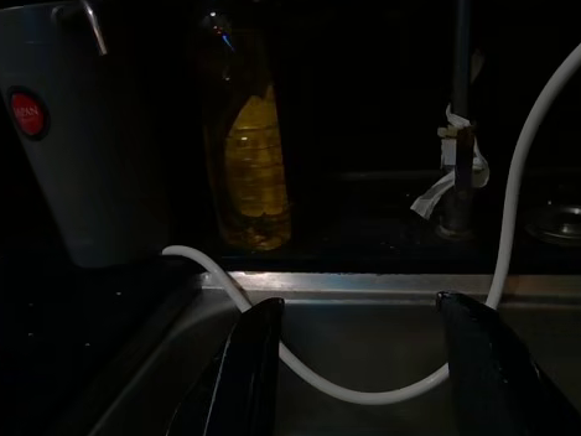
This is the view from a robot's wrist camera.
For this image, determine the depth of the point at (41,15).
~40.2 cm.
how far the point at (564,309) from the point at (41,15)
~47.8 cm.
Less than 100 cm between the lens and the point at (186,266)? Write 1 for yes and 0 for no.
1
